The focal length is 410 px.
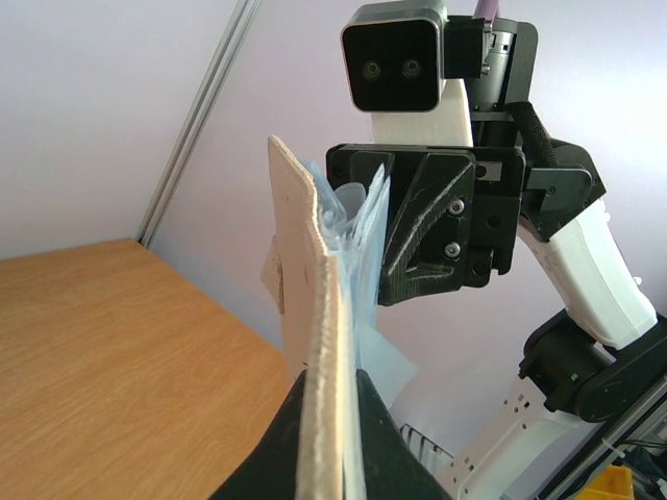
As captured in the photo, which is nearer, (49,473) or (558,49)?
(49,473)

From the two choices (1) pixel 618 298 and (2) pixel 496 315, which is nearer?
(1) pixel 618 298

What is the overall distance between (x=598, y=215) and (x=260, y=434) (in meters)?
0.552

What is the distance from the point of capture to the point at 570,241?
12.28 inches

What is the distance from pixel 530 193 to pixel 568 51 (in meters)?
0.531

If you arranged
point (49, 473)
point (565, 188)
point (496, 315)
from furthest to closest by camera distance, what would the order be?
1. point (496, 315)
2. point (49, 473)
3. point (565, 188)

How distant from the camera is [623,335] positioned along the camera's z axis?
0.371m

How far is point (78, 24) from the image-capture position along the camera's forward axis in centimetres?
56.0

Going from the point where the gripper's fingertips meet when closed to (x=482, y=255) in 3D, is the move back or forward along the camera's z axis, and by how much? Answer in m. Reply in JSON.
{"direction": "forward", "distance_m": 0.107}

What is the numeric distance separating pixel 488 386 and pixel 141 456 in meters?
0.613

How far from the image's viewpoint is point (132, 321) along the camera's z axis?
0.702 metres

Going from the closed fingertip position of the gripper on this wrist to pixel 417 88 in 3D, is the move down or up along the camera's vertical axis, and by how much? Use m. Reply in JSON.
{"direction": "up", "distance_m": 0.104}

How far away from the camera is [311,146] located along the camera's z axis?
2.675ft

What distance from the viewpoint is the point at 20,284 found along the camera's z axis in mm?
640

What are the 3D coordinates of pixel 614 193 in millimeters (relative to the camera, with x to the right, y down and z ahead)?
(466, -88, 663)

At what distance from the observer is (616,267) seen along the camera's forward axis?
338 mm

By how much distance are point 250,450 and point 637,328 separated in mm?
512

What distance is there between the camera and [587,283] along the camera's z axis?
340 millimetres

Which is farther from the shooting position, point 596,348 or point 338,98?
point 338,98

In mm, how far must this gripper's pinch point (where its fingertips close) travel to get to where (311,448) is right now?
35

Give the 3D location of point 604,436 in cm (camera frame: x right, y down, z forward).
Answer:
(48.9, 33.8, 71.9)

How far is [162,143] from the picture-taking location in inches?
33.02

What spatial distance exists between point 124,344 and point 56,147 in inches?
12.98

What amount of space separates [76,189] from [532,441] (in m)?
0.789

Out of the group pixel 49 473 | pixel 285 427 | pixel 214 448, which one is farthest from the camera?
pixel 214 448

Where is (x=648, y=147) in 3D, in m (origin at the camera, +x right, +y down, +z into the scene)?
(0.503, -0.158, 0.638)

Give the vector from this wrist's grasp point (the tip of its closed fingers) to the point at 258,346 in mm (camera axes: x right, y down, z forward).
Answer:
(-145, 168, 733)
